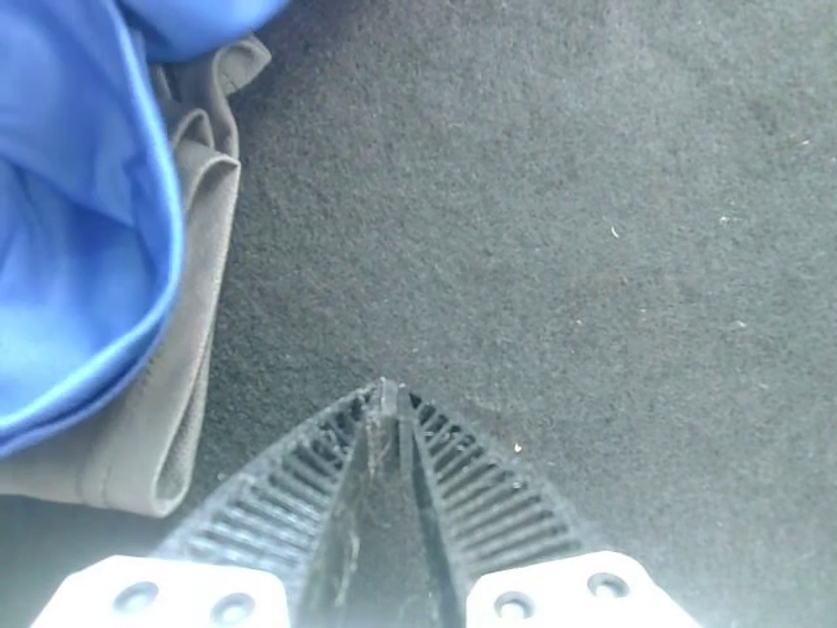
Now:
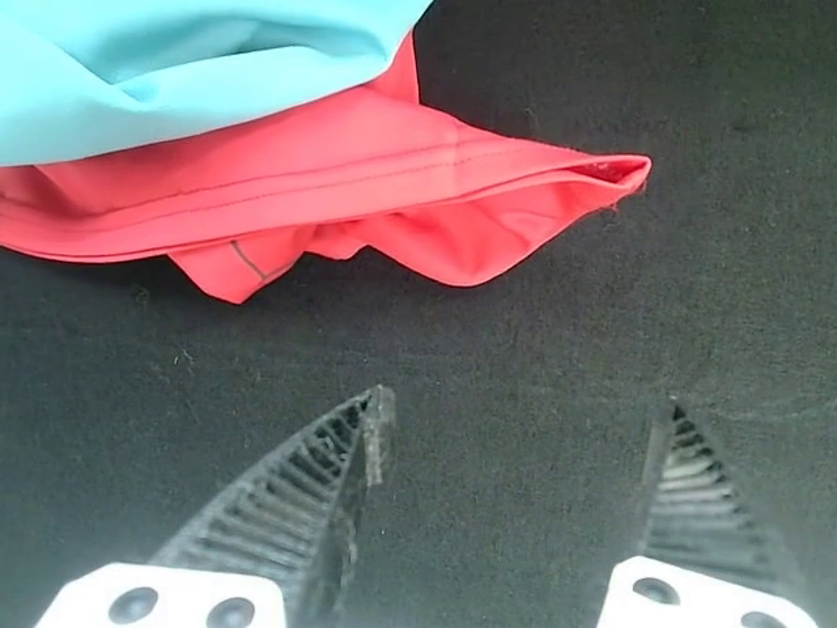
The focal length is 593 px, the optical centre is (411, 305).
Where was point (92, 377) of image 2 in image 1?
out of view
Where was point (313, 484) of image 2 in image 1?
on the gripper
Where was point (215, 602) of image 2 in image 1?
on the gripper
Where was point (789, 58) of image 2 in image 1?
out of view
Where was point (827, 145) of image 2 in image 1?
out of view
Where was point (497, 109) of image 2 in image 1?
out of view
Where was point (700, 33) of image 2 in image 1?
out of view
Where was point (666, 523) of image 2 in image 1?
on the gripper
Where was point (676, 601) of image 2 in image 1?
on the gripper
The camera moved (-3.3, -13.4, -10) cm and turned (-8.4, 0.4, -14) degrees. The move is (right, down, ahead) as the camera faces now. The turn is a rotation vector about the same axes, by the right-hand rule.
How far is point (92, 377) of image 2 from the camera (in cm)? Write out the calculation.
In image 1: out of view, so can't triangulate
Depth by eye ≈ 25.2 cm
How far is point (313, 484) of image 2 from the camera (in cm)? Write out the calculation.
In image 1: it moves with the camera, so can't triangulate
Depth by eye ≈ 9.8 cm
